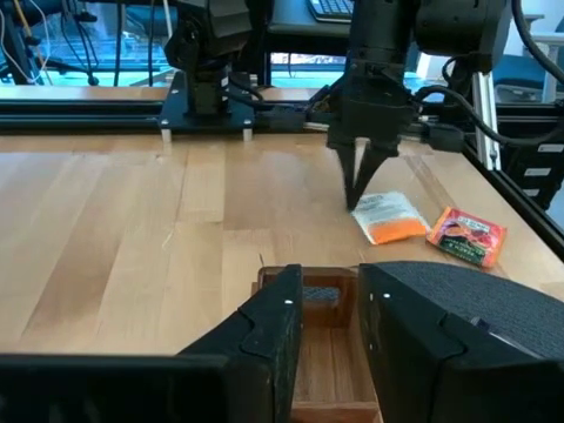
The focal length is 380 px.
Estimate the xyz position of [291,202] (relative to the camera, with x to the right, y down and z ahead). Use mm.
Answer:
(11, -10, 415)

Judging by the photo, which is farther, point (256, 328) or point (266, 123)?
point (266, 123)

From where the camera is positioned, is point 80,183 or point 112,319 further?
point 80,183

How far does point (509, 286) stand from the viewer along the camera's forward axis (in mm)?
323

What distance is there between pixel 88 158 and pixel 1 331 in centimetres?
24.5

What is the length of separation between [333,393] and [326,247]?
146 millimetres

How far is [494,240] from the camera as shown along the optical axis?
367mm

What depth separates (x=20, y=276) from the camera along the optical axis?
1.049 feet

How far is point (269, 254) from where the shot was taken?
351 millimetres

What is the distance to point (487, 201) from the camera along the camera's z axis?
0.432 m

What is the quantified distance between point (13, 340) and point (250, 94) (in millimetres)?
417

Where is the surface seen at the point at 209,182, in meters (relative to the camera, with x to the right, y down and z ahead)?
(-0.082, -0.033, 0.437)

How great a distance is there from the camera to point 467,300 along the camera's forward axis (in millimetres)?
311

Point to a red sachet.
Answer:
(465, 232)

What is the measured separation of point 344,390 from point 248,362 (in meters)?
0.229

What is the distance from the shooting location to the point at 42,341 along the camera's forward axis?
10.77 inches

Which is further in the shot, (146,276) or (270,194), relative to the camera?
(270,194)

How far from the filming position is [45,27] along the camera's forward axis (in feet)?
6.238
